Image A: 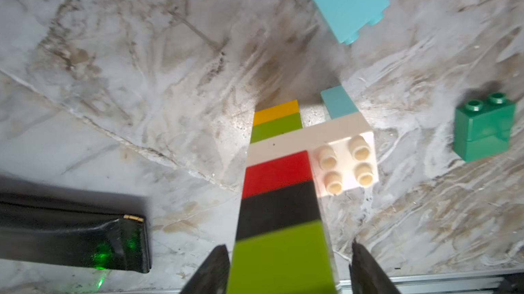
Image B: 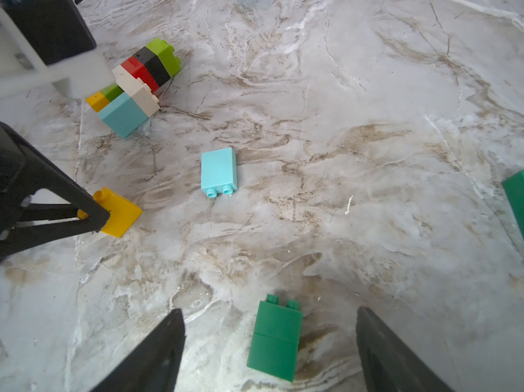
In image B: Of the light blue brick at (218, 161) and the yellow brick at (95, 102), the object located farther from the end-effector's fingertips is the yellow brick.
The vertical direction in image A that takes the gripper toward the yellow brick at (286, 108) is up.
